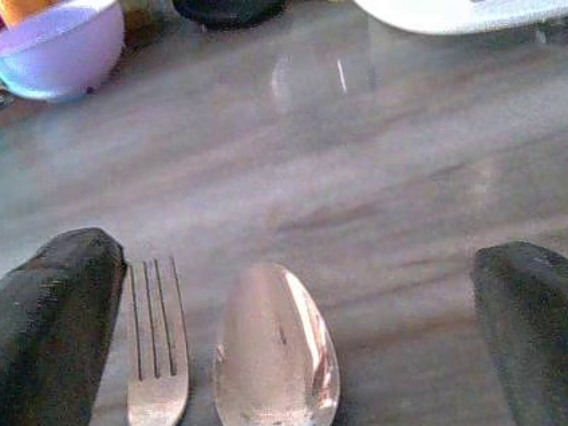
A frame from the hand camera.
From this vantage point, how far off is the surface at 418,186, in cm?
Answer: 23.9
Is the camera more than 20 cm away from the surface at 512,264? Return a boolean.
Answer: false
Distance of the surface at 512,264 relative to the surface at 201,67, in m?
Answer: 0.397
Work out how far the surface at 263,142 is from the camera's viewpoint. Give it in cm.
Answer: 31.3
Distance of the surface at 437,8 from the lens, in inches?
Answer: 12.2
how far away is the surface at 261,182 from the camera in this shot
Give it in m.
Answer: 0.279
